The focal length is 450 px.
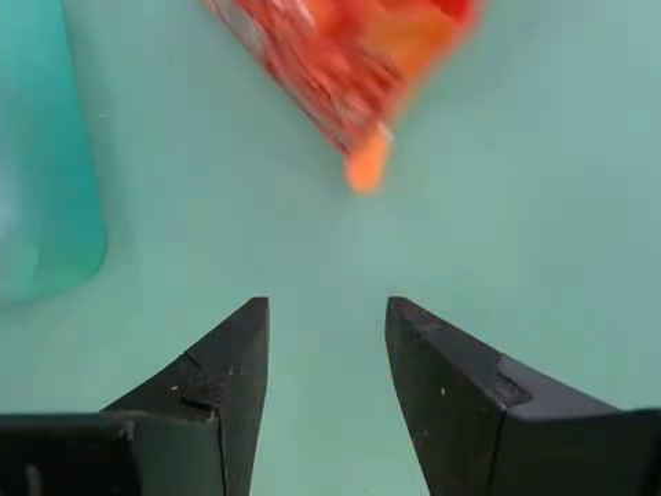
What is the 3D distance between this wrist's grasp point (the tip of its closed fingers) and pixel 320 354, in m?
0.077

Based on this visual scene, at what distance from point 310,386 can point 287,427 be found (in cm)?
2.0

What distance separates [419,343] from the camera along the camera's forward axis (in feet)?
0.287

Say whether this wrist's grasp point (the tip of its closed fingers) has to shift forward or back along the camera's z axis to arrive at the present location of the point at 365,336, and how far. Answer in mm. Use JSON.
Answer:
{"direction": "forward", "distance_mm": 68}

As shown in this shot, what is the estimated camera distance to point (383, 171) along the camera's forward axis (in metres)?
0.182

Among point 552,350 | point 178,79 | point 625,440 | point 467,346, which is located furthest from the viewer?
point 178,79

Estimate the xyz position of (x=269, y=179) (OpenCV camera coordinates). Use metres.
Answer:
(-0.027, -0.030, 0.195)

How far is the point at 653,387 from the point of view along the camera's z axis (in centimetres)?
15.1

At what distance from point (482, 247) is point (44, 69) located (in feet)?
0.699

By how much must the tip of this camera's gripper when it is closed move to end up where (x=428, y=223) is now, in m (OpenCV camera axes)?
(0.034, -0.028, 0.065)

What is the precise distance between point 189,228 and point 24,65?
0.102 m

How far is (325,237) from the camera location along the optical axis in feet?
0.610

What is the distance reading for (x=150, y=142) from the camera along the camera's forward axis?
0.704 ft

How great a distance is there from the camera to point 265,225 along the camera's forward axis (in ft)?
0.636

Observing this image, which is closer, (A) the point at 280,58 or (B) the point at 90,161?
(A) the point at 280,58

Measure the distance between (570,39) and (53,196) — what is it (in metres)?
0.214

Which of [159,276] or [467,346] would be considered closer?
[467,346]

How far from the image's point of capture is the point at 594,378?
0.155 metres

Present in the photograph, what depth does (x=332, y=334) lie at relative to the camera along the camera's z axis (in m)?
0.181

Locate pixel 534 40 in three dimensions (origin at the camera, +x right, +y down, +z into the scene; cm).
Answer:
(7.5, -7.6, 17.0)

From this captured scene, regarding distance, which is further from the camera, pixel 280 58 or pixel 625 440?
pixel 280 58

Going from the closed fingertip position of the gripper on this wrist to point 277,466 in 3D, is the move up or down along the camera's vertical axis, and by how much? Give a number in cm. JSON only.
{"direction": "down", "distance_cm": 7.1}

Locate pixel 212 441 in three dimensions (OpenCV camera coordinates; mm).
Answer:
(-15, 24, 55)

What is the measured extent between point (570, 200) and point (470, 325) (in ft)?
0.183

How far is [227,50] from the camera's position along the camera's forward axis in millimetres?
207

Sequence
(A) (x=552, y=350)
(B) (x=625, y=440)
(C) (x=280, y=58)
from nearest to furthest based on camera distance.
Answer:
1. (B) (x=625, y=440)
2. (A) (x=552, y=350)
3. (C) (x=280, y=58)

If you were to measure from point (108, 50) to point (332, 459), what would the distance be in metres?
0.226
